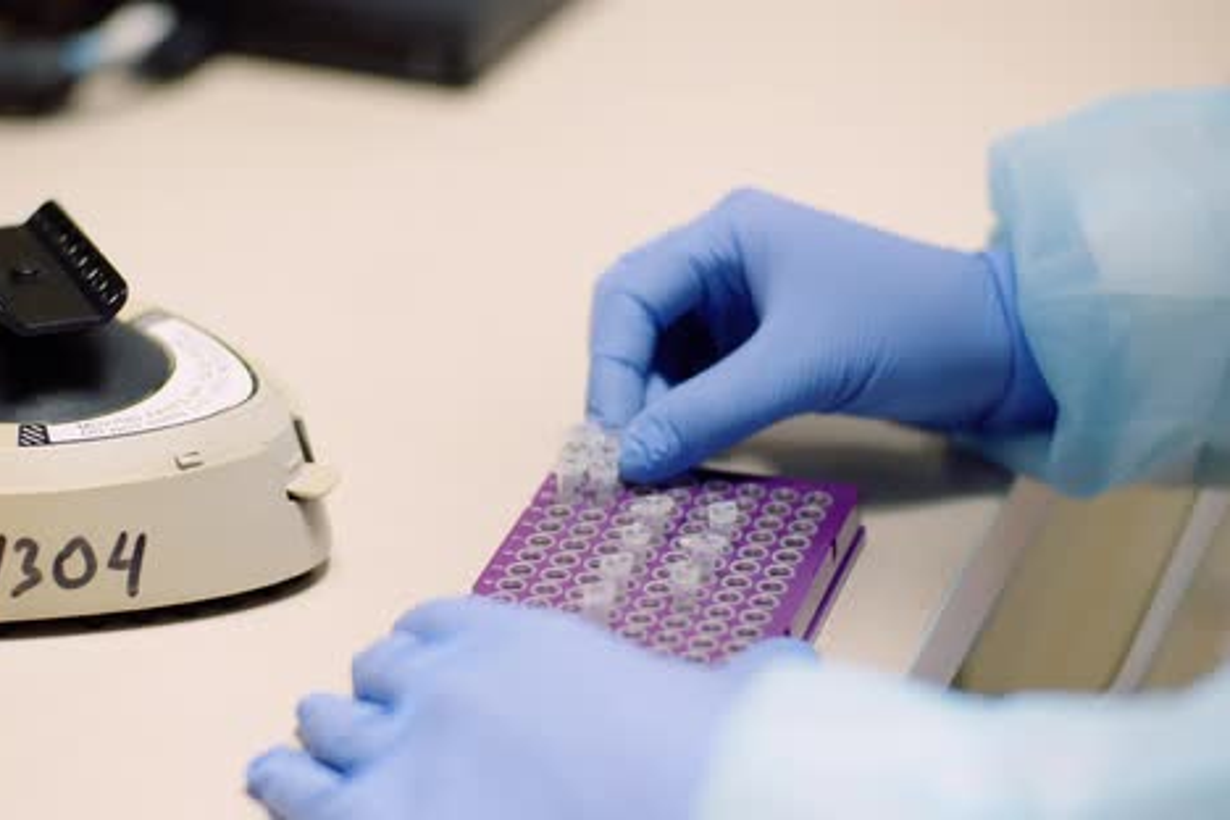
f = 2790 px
Estimate the distance between the camera and the beige centrifuge housing.
71.9 centimeters
What is the distance between the purple tube rack at (729, 597) and the beige centrifuge housing at (22, 492), measured point to point?
18.7 centimeters
